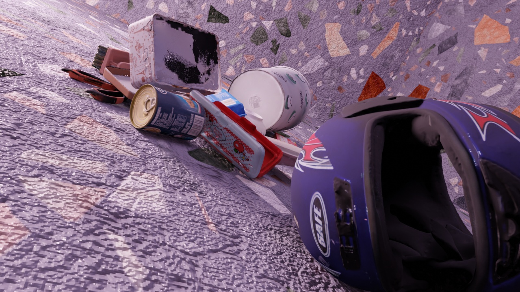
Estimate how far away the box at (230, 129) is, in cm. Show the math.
Edges: (190, 93), (276, 164)
Real size ~ 21.3 cm
Apparent size = sqrt((276 - 190)**2 + (164 - 93)**2) = 112 px
Focal length ~ 370 px
Distance = focal length * real size / apparent size = 370 * 21.3 / 112 = 70.4 cm
